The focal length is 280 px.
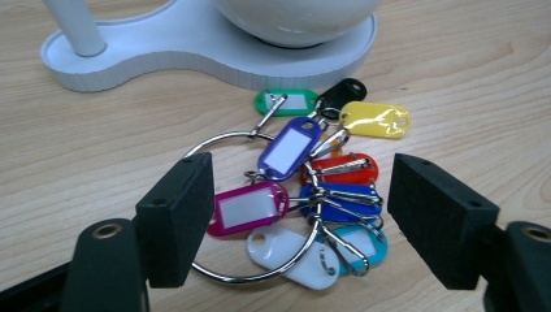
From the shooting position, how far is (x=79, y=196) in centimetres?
15.3

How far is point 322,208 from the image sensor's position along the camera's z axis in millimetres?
151

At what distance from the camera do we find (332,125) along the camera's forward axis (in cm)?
19.1

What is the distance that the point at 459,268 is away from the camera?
67 millimetres

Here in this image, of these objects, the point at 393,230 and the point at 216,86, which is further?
the point at 216,86

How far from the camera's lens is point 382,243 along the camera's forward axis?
14.8 centimetres

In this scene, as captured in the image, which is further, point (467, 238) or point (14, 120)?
point (14, 120)

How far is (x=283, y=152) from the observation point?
158 mm

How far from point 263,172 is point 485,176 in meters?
0.147

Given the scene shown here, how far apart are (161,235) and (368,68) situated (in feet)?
0.690

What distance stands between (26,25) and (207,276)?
24.3 cm

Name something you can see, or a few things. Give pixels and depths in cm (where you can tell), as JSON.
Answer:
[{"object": "smooth white stand", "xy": [194, 44], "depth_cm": 20.3}, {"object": "key ring", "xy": [260, 207]}, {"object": "glossy plastic tags", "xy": [286, 143], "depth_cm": 16.1}]

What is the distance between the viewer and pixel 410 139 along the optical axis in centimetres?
19.3

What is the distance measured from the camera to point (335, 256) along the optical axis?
0.461 feet

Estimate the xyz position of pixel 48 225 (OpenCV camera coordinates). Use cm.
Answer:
(-11.7, 3.6, 14.4)

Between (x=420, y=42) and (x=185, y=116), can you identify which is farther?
(x=420, y=42)

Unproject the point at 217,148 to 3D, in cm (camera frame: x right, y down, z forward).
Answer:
(-3.6, -0.5, 17.6)

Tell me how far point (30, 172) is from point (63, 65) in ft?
0.238
